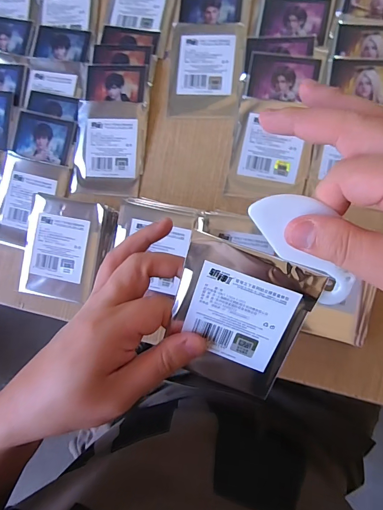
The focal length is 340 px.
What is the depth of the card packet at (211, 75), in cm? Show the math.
Edges: (202, 24), (202, 116)
Physical span ~ 10.1 cm
Span in pixels = 116 - 24 = 92 px
Depth = focal length * physical span / span in pixels = 340 * 10.1 / 92 = 37.3 cm
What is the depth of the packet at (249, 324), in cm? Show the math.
Edges: (185, 258), (315, 305)
Physical span ~ 8.7 cm
Span in pixels = sqrt((315 - 185)**2 + (305 - 258)**2) = 138 px
Depth = focal length * physical span / span in pixels = 340 * 8.7 / 138 = 21.4 cm
